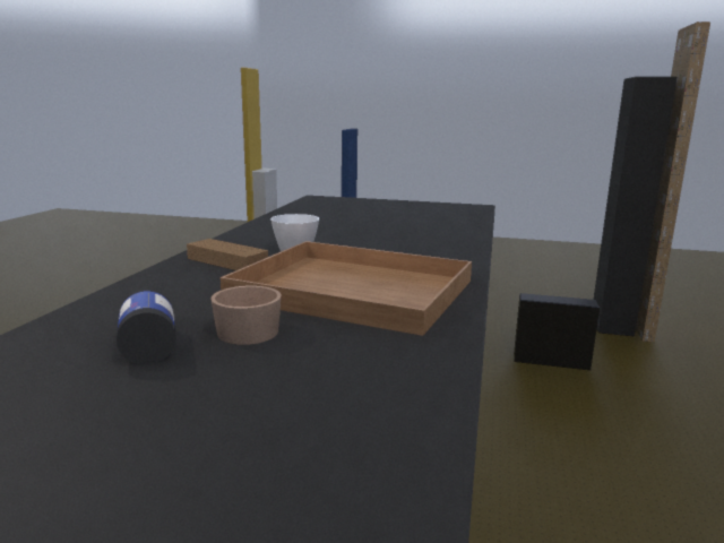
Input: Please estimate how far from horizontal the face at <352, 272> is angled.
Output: 0°
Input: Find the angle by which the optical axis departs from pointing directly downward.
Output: 73°
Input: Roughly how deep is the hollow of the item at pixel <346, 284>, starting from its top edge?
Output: 1.1 inches
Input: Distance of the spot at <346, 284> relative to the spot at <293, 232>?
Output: 7.2 inches
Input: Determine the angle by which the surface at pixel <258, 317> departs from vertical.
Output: 5°
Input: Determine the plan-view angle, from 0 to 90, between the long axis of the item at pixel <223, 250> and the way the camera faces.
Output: 56°
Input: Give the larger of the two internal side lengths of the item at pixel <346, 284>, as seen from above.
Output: 10.8 inches
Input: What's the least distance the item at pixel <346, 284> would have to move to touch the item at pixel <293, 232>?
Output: 0.5 inches
